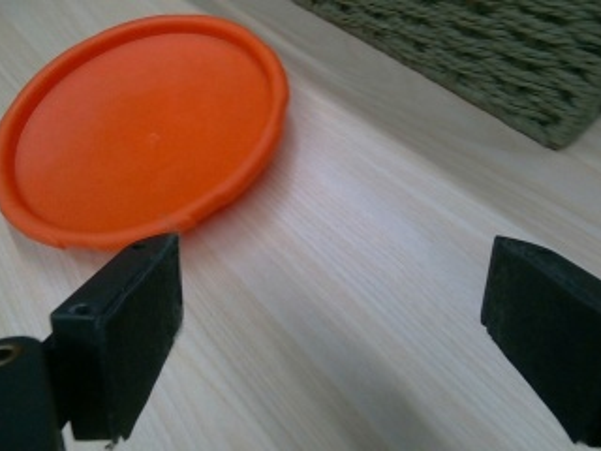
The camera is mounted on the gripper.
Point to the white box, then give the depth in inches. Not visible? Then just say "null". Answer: null
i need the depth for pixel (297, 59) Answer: Approximately 9.4 inches.
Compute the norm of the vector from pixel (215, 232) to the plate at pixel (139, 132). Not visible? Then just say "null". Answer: I'd say 3.0 inches.
